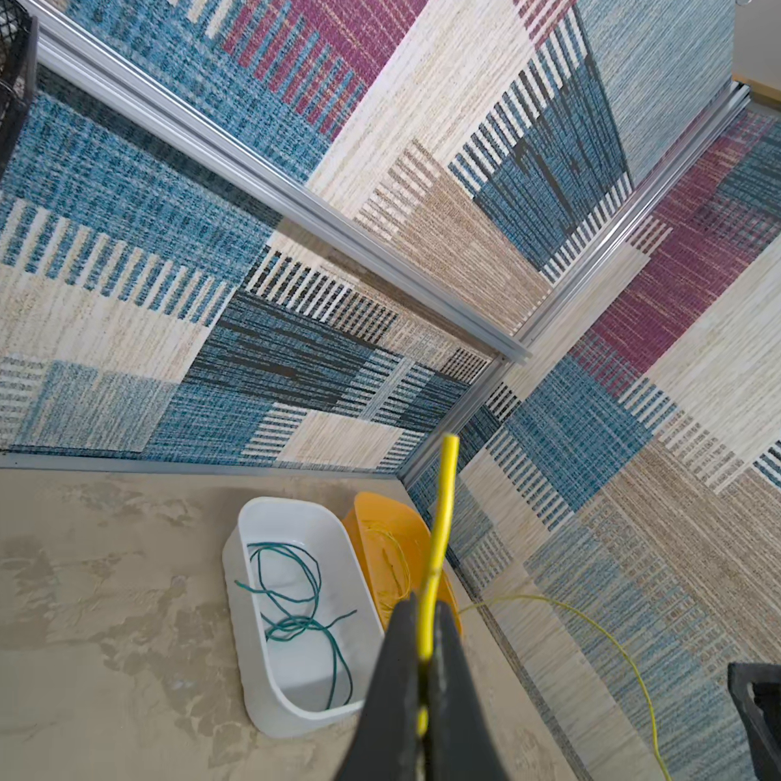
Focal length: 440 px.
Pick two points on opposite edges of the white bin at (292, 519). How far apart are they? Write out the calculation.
Actual span ~ 16.8 cm
Edges: (232, 624), (372, 601)
Apparent span = sqrt((372 - 232)**2 + (624 - 601)**2) = 142 px
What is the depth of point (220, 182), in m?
0.435
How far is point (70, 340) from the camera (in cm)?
45.3
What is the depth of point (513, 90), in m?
0.530
